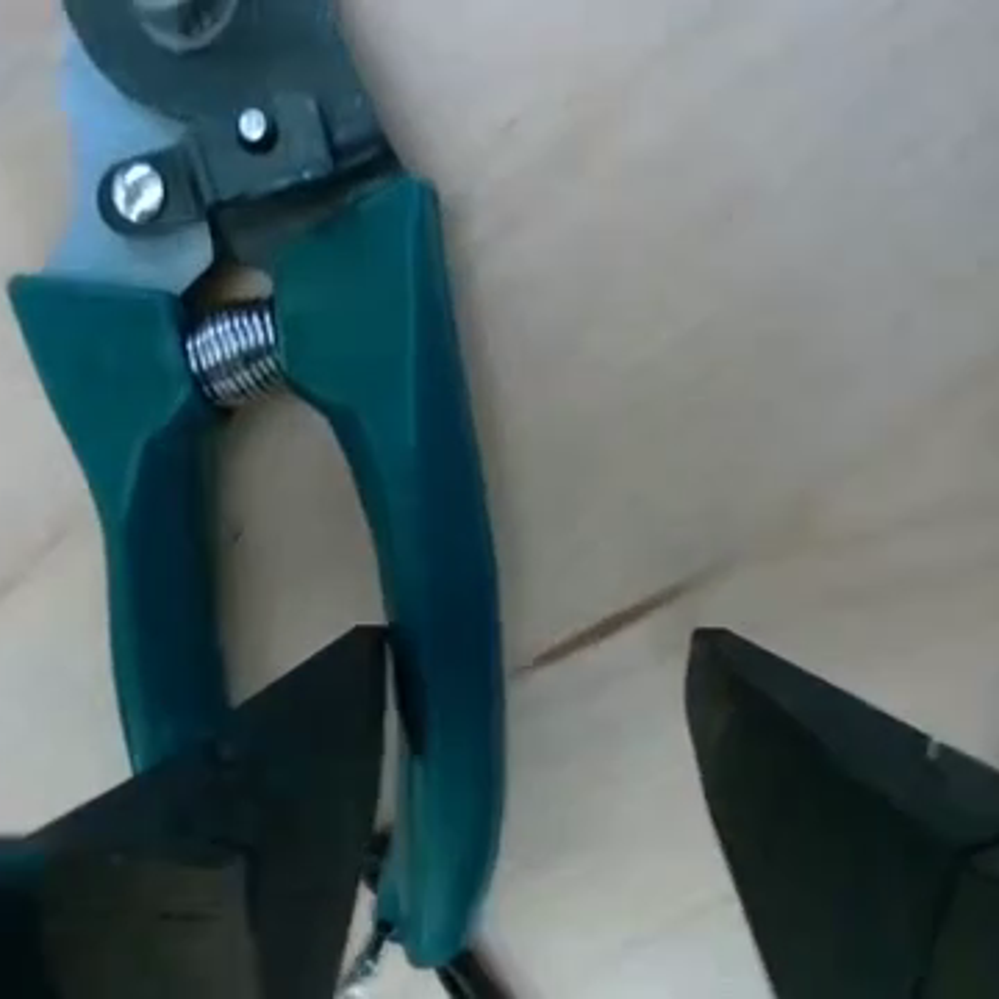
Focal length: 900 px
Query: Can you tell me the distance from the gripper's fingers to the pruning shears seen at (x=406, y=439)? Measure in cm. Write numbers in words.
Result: three centimetres
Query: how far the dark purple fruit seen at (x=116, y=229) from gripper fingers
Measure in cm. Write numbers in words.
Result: no dark purple fruit in this image
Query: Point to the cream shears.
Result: cream shears not found
